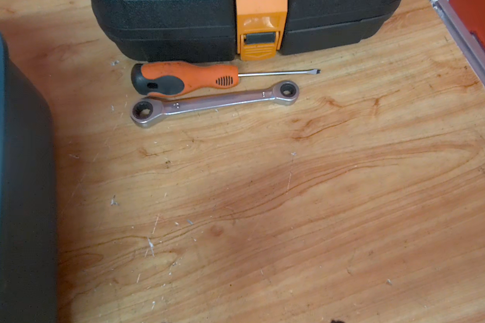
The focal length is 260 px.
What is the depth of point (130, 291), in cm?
17.9
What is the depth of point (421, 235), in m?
0.20
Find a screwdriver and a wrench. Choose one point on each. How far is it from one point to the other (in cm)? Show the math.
Screwdriver: at (185, 77), depth ≈ 20.7 cm
Wrench: at (214, 104), depth ≈ 21.8 cm
Offset in the image plane ≈ 2.7 cm
Depth offset = 21.8 - 20.7 = 1.1 cm
Distance = √(offset in the image plane² + depth offset²) = √(2.7² + 1.1²) = 2.9 cm
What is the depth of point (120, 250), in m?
0.19
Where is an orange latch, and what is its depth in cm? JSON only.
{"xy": [250, 5], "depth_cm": 18.3}
